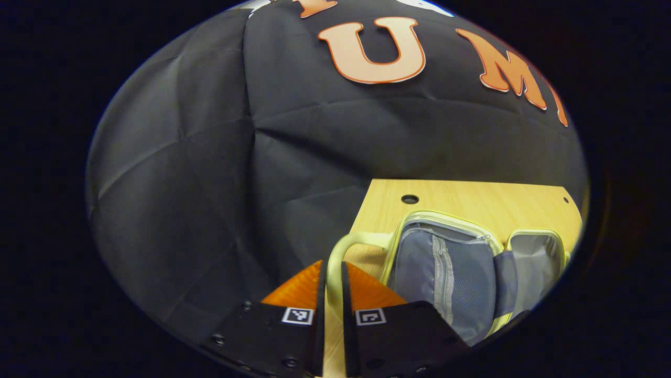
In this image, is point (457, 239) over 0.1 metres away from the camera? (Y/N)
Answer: Y
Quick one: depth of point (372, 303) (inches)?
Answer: 2.6 inches from the camera.
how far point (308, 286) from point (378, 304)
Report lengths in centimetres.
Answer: Somewhere around 4.3 centimetres.
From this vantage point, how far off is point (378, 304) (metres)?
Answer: 0.065 metres.
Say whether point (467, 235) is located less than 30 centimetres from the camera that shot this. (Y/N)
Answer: Y
